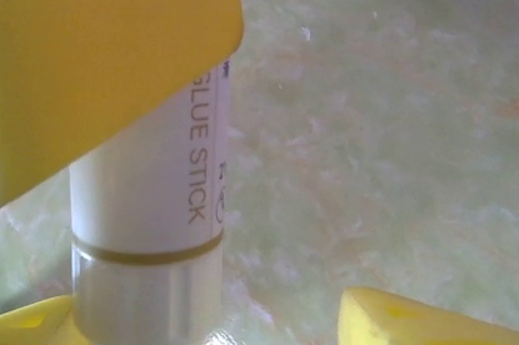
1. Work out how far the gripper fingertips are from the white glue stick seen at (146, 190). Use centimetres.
3.8
